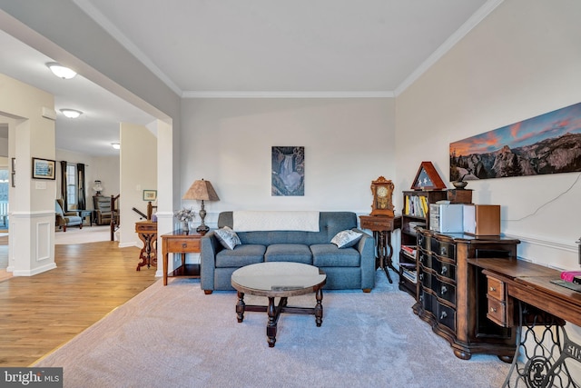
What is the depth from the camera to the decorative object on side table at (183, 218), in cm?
361.1
